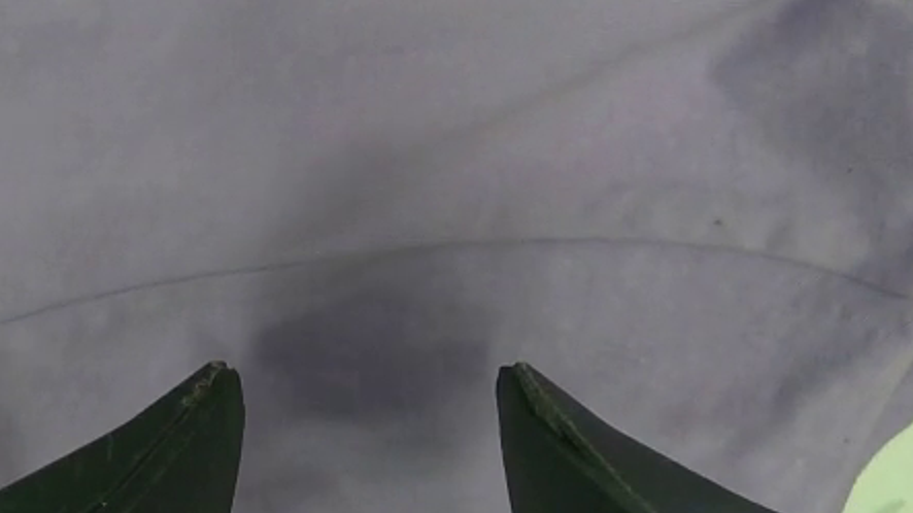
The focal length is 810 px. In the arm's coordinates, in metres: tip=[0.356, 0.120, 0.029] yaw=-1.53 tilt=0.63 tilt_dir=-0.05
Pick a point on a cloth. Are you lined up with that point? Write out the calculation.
Cloth: at (320, 149)
Going straight down, the gripper lands at: (362, 351)
Error right in the picture ≈ -0.008 m
Error up in the picture ≈ 0.041 m
Picture right, in the arm's axes = (cos(yaw), sin(yaw)) = (cos(-1.53), sin(-1.53)) = (0.041, -0.999)
Picture up, in the arm's axes = (-sin(yaw), cos(yaw)) = (0.999, 0.041)
Move = error right · picture right + error up · picture up = -0.008 · (0.041, -0.999) + 0.041 · (0.999, 0.041) = (0.041, 0.010) m
New position = tip + move = (0.356, 0.120) + (0.041, 0.010) = (0.397, 0.130) m
Distance to move = √(0.041² + 0.010²) = 0.042 m
Lined up (within 0.02 m)? 0.042 ≥ 0.02, so no
